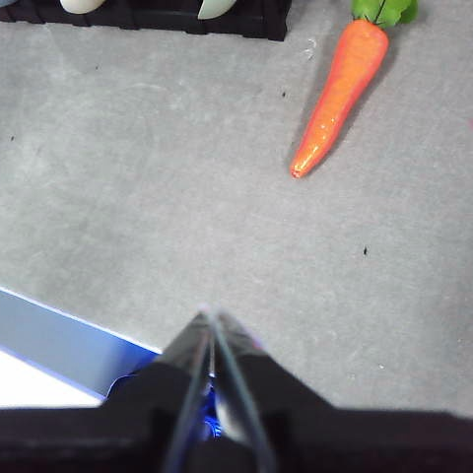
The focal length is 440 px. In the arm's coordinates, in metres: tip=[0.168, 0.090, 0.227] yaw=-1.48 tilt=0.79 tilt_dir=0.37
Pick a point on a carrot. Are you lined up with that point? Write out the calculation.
Carrot: pixel (364, 43)
Where the gripper would land, going straight down: (289, 378)
Gap right in the picture ≈ 0.079 m
Gap up in the picture ≈ 0.253 m
Picture right, in the arm's axes = (cos(yaw), sin(yaw)) = (cos(-1.48), sin(-1.48)) = (0.091, -0.996)
Picture up, in the arm's axes = (-sin(yaw), cos(yaw)) = (0.996, 0.091)
Move = gap right × picture right + gap up × picture up = 0.079 × (0.091, -0.996) + 0.253 × (0.996, 0.091) = (0.259, -0.056) m
Target = tip + move = (0.168, 0.090) + (0.259, -0.056) = (0.427, 0.034) m
Distance to move = √(0.259² + (-0.056)²) = 0.265 m
Lined up (within 0.02 m)? 0.265 ≥ 0.02, so no
